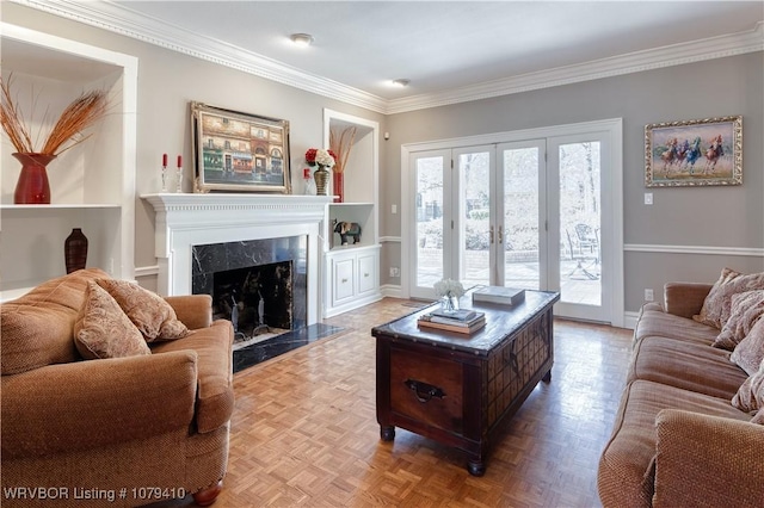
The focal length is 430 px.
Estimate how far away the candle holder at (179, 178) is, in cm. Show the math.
Edges: (180, 166), (178, 192)
Real size: about 20.3 cm
Size in the image = sqrt((180 - 178)^2 + (192 - 166)^2) = 26 px
Distance = focal length * real size / size in the image = 430 * 20.3 / 26 = 335.7 cm
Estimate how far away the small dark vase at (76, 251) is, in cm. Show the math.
Edges: (76, 227), (76, 271)
Real size: about 29.9 cm
Size in the image = 271 - 227 = 44 px
Distance = focal length * real size / size in the image = 430 * 29.9 / 44 = 292.2 cm
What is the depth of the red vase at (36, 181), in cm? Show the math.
Edges: (33, 152), (33, 204)
Real size: about 32.3 cm
Size in the image = 204 - 152 = 52 px
Distance = focal length * real size / size in the image = 430 * 32.3 / 52 = 267.1 cm
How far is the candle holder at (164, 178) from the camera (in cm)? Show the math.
Edges: (164, 165), (164, 192)
Real size: about 20.4 cm
Size in the image = 192 - 165 = 27 px
Distance = focal length * real size / size in the image = 430 * 20.4 / 27 = 324.9 cm
